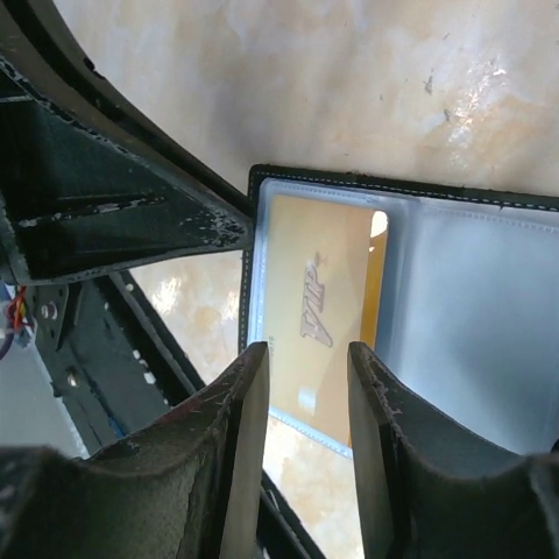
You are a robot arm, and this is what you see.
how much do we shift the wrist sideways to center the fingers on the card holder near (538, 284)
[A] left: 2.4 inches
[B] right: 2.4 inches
B
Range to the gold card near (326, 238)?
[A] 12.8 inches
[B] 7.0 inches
B
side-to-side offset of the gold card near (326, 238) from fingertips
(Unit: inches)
right: 0.2 inches
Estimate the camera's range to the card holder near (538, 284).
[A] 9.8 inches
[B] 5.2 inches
B
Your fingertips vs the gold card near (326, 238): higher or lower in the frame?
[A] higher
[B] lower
B
